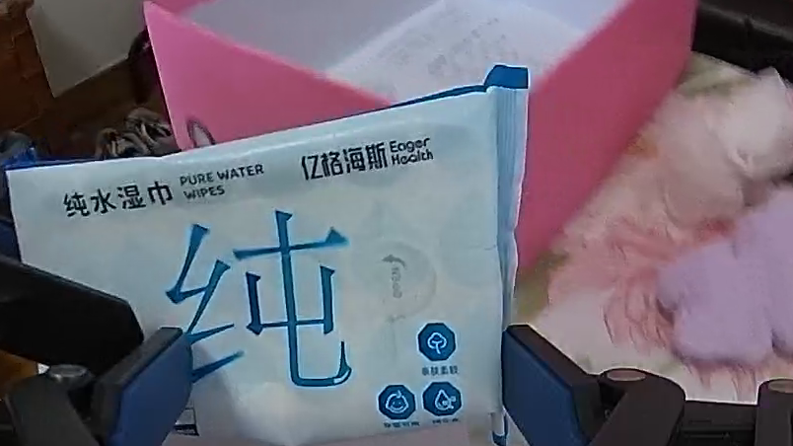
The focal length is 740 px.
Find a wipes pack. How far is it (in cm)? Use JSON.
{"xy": [299, 267], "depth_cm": 14.3}
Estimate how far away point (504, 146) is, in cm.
13.7
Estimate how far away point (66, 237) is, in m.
0.152
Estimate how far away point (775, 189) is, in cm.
33.3
